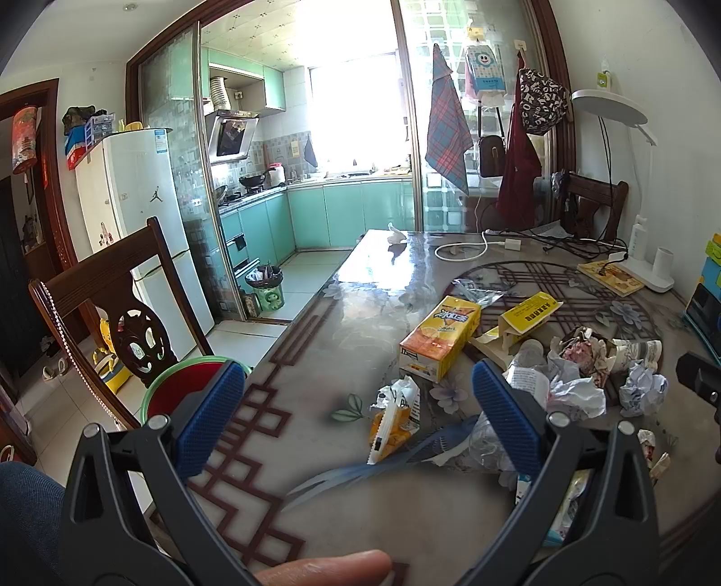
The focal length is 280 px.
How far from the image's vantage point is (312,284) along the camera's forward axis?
2.315m

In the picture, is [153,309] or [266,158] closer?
[153,309]

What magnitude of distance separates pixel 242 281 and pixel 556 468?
213.5cm

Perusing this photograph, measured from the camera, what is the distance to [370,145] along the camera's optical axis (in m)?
2.864

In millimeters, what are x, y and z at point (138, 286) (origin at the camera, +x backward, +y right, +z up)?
(-1210, -1254, -18)

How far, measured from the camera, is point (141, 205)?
1152 millimetres

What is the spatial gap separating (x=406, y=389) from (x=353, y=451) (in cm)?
7.9

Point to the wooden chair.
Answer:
(113,293)

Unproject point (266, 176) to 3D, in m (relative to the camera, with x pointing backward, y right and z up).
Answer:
(-2.837, -1.035, 1.195)

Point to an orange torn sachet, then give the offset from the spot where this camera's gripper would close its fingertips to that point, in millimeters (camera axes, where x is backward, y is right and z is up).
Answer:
(397, 419), offset (-91, 34, -85)

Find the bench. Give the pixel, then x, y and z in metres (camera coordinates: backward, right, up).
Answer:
(383,289), at (-0.514, 0.045, -0.011)

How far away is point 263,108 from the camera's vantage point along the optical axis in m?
2.559

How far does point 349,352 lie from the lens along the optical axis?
36.1cm

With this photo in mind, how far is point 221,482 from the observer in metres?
0.189

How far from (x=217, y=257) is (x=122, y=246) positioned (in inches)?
50.94

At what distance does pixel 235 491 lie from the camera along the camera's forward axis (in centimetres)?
18.2

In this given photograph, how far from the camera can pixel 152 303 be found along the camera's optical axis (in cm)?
128.6

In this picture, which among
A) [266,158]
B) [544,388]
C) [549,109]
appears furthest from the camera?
[266,158]

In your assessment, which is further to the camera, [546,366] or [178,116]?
[178,116]

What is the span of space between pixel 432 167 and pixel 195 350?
1.779m
